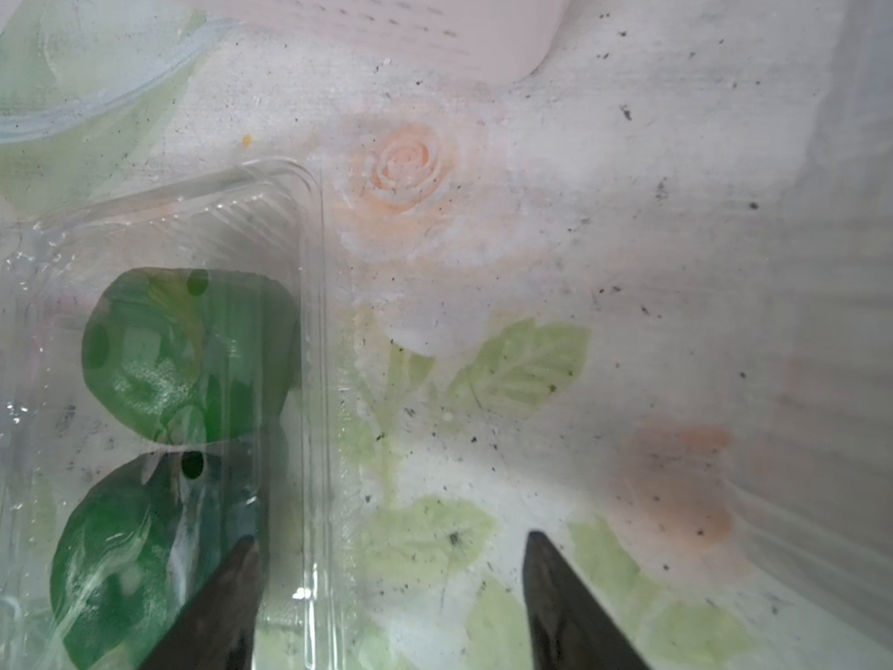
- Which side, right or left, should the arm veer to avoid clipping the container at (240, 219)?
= right
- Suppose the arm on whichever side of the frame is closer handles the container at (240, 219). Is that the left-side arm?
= yes
